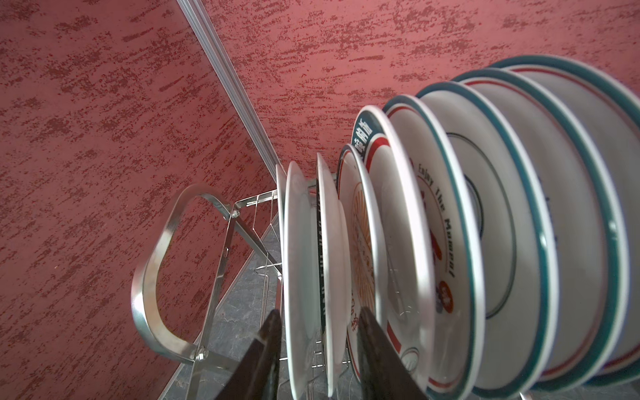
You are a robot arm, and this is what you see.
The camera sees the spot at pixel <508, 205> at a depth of 4 in.
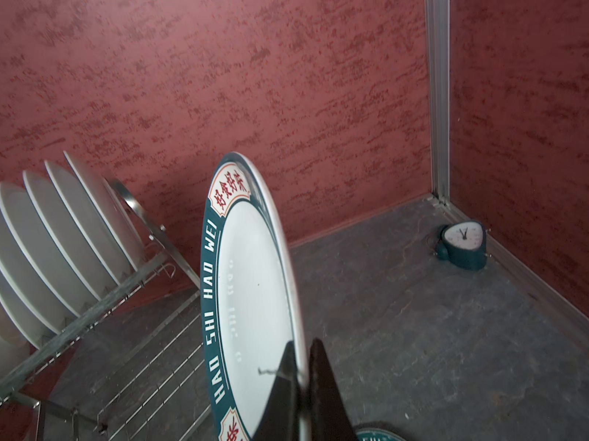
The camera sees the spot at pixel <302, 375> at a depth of 3 in.
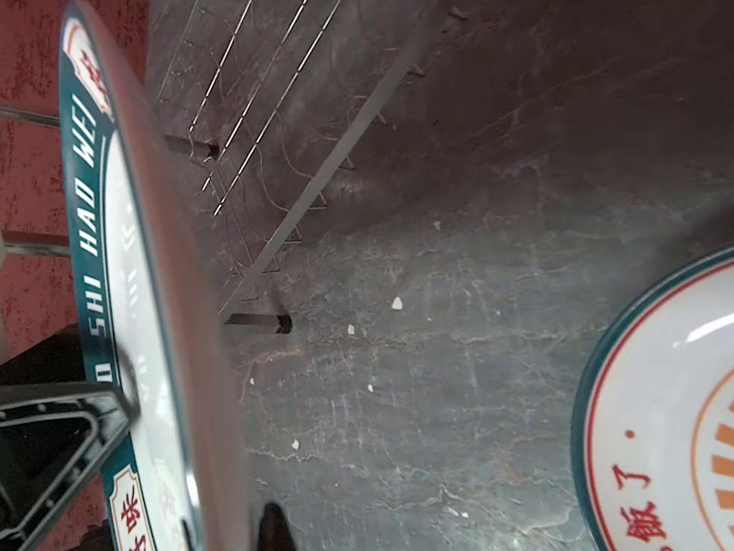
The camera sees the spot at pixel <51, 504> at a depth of 7 in.
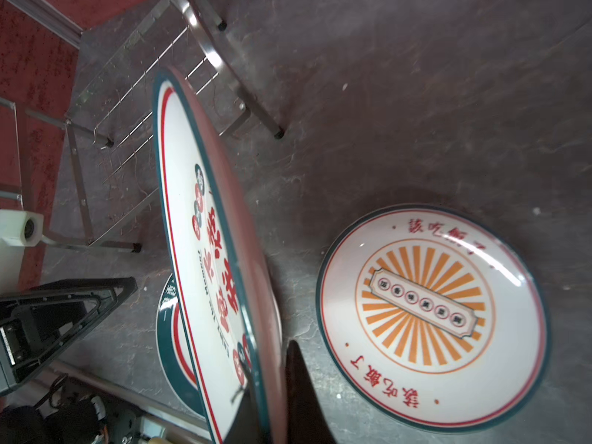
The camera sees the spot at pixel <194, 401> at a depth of 13 in.
